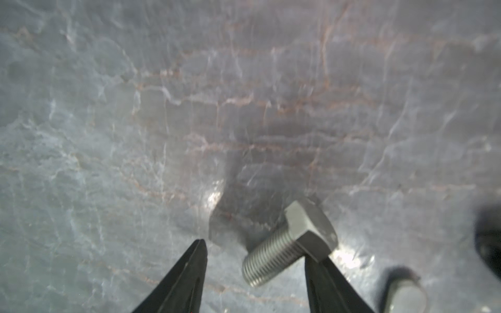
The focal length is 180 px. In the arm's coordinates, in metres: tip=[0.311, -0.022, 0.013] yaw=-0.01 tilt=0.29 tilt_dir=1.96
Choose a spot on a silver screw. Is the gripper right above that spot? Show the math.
Silver screw: at (268, 263)
Spot straight below the gripper: (252, 252)
Offset right in the image ≈ 0.009 m
Offset up in the image ≈ 0.002 m
Image right, in the arm's axes = (cos(yaw), sin(yaw)) = (cos(-0.01), sin(-0.01)) = (1.000, -0.010)
Image up, in the arm's axes = (-sin(yaw), cos(yaw)) = (0.010, 1.000)
Move = offset right × image right + offset up × image up = 0.009 × (1.000, -0.010) + 0.002 × (0.010, 1.000) = (0.009, 0.002) m
New position = tip + move = (0.311, -0.022) + (0.009, 0.002) = (0.320, -0.020) m
Length of the move = √(0.009² + 0.002²) = 0.009 m
Lined up (within 0.02 m)? 0.009 < 0.02, so yes
